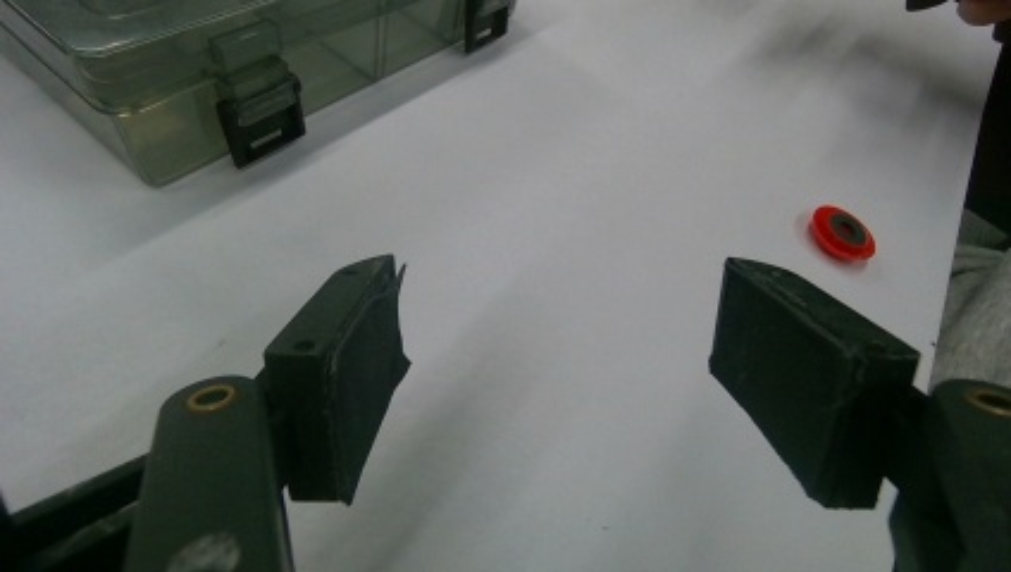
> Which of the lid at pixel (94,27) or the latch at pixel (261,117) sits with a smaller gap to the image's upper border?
The lid
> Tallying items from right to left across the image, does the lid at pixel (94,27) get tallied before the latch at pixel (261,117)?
No
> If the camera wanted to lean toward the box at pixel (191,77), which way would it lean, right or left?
Left
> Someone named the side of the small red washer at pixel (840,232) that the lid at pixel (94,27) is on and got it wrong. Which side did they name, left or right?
Right
